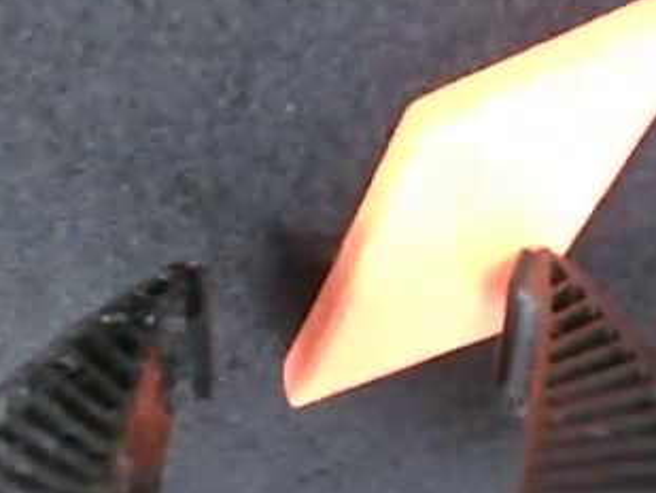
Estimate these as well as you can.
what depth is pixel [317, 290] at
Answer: about 13.7 centimeters
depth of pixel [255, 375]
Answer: about 14.7 centimeters
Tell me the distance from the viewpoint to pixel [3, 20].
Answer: about 11.4 centimeters
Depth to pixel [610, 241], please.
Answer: about 13.0 centimeters
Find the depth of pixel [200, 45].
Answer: about 11.5 centimeters
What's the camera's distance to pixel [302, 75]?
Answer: about 11.7 centimeters
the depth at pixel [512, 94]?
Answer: about 11.3 centimeters
